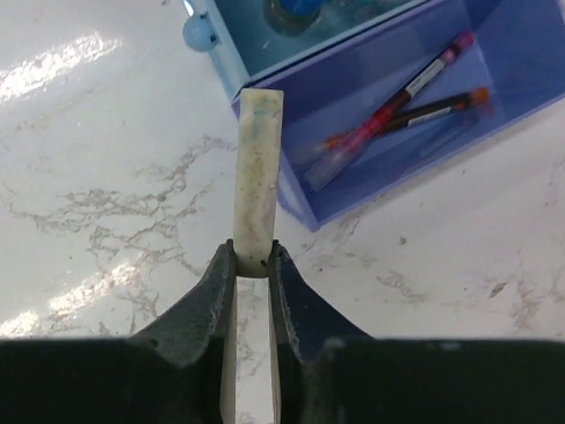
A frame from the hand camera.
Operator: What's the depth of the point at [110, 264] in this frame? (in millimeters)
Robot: 275
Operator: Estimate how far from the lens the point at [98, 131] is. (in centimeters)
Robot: 26.3
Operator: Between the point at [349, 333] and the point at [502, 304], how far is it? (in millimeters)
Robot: 290
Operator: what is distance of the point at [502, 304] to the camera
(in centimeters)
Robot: 32.9
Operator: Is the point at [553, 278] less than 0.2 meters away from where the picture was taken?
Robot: no
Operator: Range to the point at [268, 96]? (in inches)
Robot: 5.1
